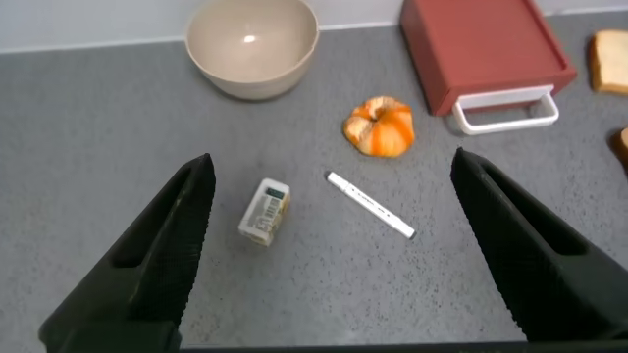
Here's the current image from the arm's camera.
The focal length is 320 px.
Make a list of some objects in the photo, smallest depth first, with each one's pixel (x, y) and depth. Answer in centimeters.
1. white eraser: [263, 216]; 41.0 cm
2. white marker: [390, 219]; 43.7 cm
3. red box with handle: [466, 54]; 47.7 cm
4. bread slice: [619, 140]; 48.1 cm
5. beige bowl: [248, 49]; 55.2 cm

